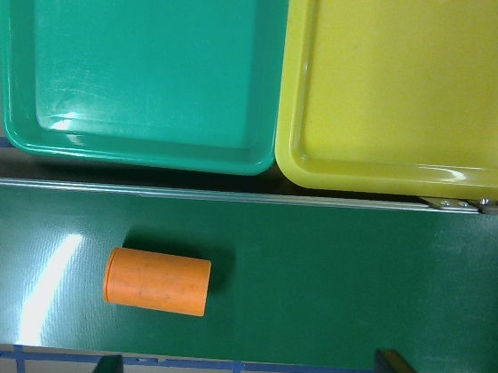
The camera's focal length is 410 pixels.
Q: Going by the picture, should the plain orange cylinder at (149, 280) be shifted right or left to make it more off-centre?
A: left
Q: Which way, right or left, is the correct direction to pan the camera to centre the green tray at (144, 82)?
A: left
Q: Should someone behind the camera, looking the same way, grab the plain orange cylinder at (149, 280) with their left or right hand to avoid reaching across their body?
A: left
